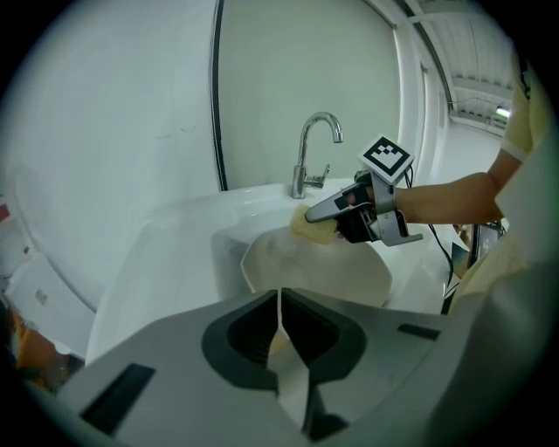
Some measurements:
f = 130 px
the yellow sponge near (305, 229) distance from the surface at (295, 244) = 0.16 m.
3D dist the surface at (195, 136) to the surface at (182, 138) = 0.04 m.
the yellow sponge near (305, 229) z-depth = 0.24 m.
